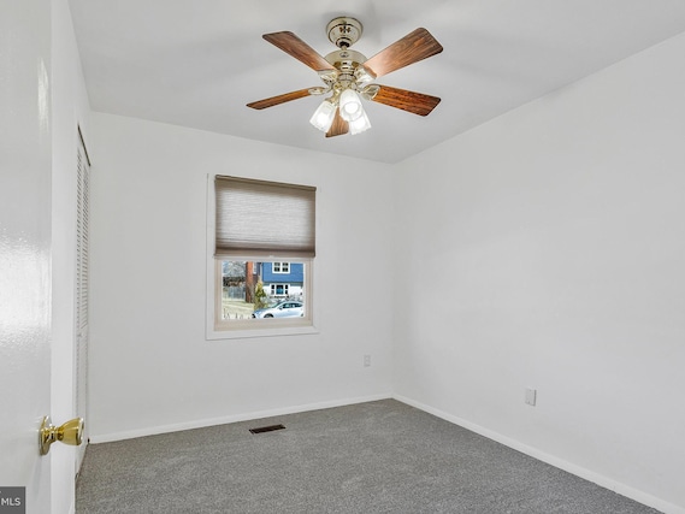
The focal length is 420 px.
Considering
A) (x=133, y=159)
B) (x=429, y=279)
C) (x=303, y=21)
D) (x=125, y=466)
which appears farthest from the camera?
(x=429, y=279)

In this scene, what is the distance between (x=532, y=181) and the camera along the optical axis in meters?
3.19

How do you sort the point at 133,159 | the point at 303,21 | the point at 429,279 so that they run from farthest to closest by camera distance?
the point at 429,279, the point at 133,159, the point at 303,21

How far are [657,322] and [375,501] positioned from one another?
191cm

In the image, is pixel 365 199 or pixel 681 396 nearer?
pixel 681 396

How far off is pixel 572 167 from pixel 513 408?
1.82 m

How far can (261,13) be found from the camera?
212 centimetres

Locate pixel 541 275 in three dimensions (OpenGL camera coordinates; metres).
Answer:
(1.44, -0.13, -3.11)

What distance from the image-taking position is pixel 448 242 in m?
3.96

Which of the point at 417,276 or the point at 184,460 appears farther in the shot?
the point at 417,276

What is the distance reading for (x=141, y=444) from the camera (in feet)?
10.3

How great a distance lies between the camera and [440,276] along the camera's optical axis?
4.04m

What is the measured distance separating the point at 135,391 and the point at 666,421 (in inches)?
142

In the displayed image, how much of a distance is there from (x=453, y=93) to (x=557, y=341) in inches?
74.6

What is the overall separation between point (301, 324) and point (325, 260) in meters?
0.69

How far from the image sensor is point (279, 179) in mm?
4066

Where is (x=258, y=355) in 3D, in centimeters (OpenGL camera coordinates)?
(-79, -92, -388)

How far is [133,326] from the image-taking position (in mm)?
3350

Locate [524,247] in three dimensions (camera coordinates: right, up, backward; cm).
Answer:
(138, 7, -324)

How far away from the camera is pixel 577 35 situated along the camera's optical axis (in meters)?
2.35

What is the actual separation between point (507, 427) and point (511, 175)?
1975mm

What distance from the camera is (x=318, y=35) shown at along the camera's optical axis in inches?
91.3

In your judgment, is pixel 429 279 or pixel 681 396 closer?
pixel 681 396
